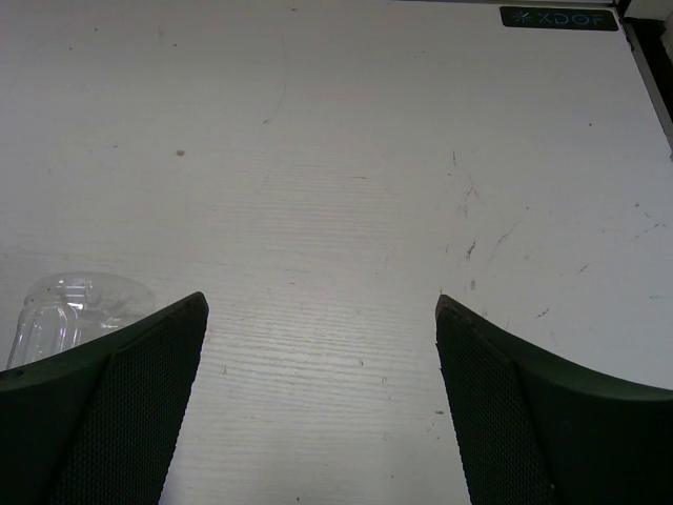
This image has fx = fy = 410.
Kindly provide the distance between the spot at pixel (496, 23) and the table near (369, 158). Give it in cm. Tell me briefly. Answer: Around 21.8 centimetres.
